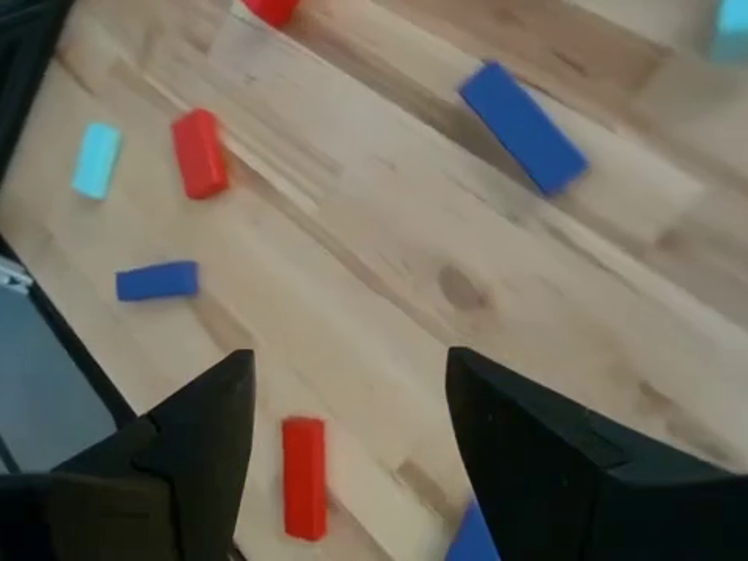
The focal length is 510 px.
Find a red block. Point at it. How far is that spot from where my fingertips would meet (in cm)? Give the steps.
Where the fingertips would meet: pixel (358, 368), depth: about 10.9 cm
Red block: pixel (304, 451), depth: about 32.6 cm
Forward = object depth - fingertip depth = 32.6 - 10.9 = 21.7 cm
Right of the fingertips: about -1.4 cm
Down from the fingertips: about 9.0 cm
Distance = sqrt(forward^2 + right^2 + down^2) = sqrt(21.7^2 + (-1.4)^2 + 9.0^2) = 23.5 cm
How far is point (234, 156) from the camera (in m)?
0.371
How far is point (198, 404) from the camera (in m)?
0.079
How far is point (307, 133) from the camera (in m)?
0.339
